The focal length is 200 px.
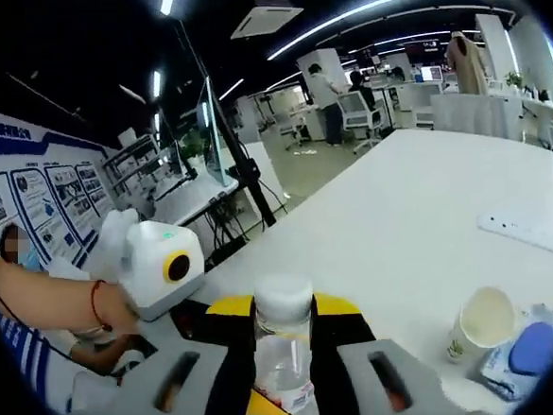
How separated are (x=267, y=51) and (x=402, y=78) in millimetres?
3276

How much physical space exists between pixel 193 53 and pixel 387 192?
656 millimetres

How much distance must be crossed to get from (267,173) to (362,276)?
5.980ft

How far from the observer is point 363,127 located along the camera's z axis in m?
2.387

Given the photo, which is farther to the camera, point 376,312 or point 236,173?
point 236,173

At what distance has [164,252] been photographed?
0.382ft

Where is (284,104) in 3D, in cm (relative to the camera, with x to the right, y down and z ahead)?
(19.4, -271.4, 476.6)

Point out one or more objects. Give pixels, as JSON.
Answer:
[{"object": "bare forearm", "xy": [37, 302]}]

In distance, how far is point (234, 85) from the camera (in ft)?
14.909

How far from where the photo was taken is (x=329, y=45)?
4.117 meters

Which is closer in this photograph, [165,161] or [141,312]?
[141,312]

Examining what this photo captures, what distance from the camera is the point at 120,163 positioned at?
11.779 ft

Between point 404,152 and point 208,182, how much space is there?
65.5 cm

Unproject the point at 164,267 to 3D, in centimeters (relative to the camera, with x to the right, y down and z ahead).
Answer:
(-7.6, 4.1, 11.6)

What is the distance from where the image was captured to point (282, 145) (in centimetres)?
465.8

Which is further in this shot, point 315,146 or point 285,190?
point 315,146

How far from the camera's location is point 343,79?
449.3 cm

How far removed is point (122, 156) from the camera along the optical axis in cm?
356.4
